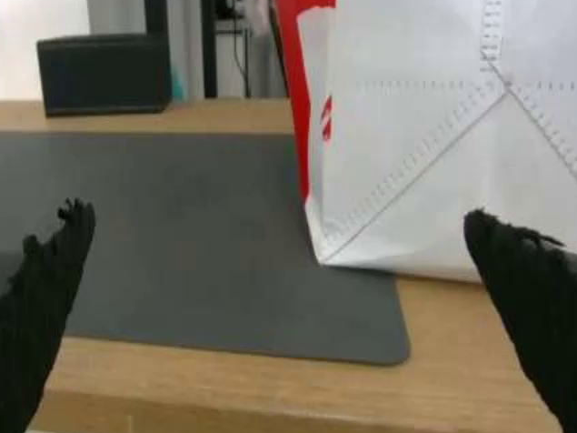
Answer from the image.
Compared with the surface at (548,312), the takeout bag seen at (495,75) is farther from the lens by 159 mm.
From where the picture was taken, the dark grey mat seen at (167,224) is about 382 mm away.
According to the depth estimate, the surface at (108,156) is 538 mm from the camera.
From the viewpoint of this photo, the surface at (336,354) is 251 mm away.
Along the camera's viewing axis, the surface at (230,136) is 603 mm out.
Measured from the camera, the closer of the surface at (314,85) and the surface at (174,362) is the surface at (174,362).
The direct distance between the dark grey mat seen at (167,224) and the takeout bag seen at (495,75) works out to 261 mm.
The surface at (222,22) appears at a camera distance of 1933 mm.
